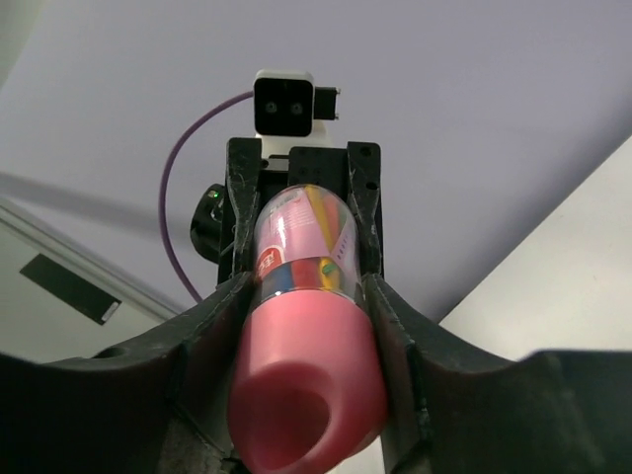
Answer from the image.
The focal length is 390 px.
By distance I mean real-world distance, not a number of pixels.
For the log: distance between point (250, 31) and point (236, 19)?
2.8cm
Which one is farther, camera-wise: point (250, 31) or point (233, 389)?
point (250, 31)
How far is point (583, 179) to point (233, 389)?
84.4cm
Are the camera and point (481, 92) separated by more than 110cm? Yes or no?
no
